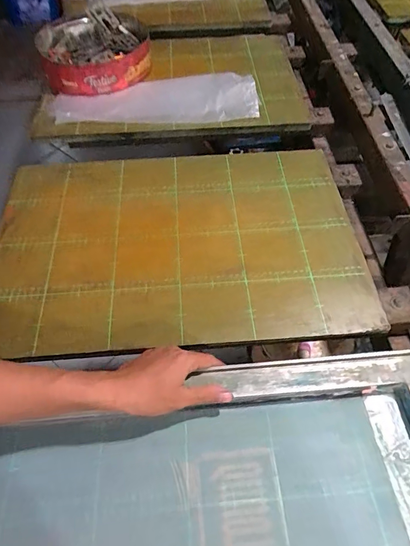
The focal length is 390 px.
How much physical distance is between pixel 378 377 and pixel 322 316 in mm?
113

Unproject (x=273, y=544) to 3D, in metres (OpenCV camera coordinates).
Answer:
(0.072, 0.284, 0.415)

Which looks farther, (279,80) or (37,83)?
(37,83)

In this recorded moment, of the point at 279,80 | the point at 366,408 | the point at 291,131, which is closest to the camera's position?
the point at 366,408

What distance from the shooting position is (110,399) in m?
0.42

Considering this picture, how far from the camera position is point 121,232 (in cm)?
67.5

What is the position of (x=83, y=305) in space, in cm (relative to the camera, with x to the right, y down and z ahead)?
(-18.1, 4.9, 58.2)

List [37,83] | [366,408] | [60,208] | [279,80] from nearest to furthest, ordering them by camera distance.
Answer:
[366,408]
[60,208]
[279,80]
[37,83]

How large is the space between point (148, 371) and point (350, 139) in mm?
744

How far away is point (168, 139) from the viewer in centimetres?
82.7

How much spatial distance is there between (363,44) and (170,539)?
1.22 metres

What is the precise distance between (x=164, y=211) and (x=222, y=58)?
23.09 inches

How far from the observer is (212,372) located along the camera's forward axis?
495 mm

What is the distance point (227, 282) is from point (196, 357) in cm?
15.8

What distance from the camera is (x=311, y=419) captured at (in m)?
0.48

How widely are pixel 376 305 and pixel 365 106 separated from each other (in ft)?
1.45

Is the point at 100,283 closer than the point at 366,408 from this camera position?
No

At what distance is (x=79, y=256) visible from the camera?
62.6cm

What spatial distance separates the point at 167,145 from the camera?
2.760 ft

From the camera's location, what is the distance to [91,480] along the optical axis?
443mm

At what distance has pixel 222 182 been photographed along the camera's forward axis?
713 mm

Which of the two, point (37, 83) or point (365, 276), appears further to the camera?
point (37, 83)

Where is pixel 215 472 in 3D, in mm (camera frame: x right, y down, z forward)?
(13, 229, 454)
